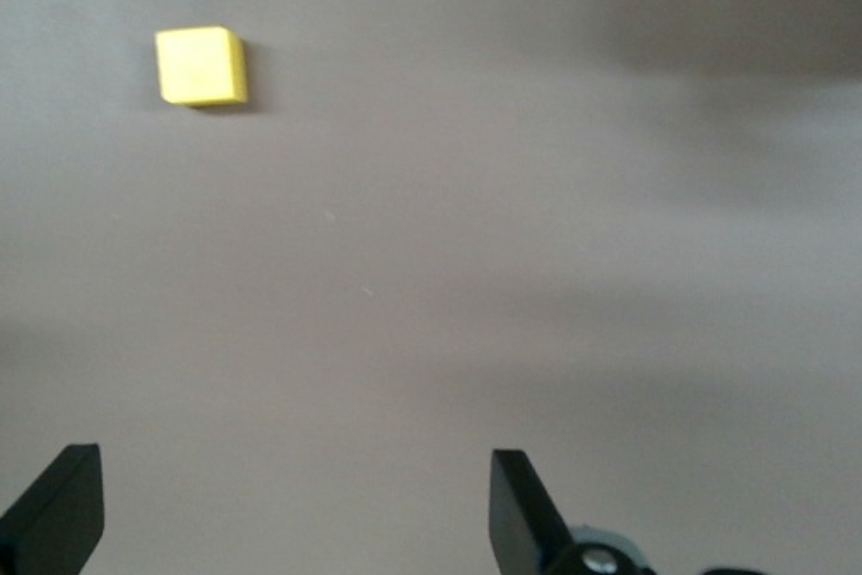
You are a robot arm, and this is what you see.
width (the block): 0.06 m.
the block camera depth: 0.46 m.
